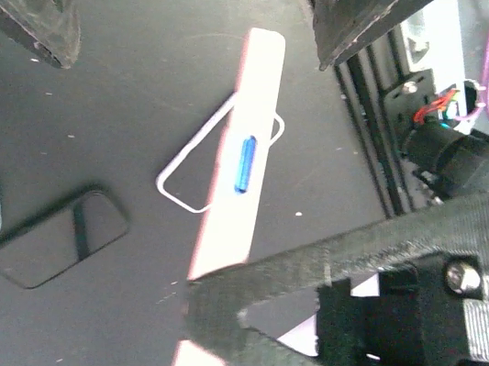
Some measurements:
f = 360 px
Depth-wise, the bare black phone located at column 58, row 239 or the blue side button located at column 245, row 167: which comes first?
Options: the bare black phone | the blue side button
the blue side button
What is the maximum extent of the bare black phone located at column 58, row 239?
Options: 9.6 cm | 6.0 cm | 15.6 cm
15.6 cm
